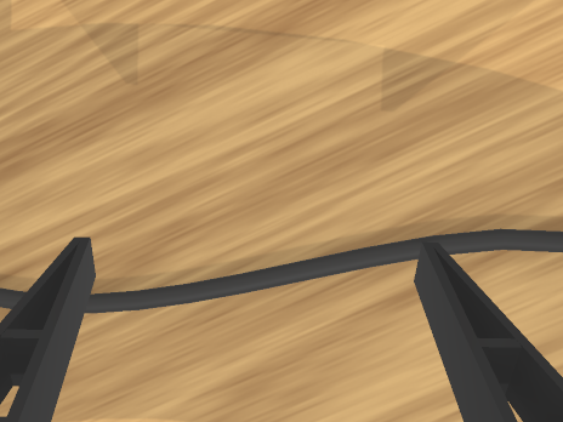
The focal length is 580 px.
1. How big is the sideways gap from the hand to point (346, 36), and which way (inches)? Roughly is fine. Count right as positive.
1
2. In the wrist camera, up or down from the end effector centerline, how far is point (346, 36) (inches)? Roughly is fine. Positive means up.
1
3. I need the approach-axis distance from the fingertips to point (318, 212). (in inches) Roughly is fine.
2
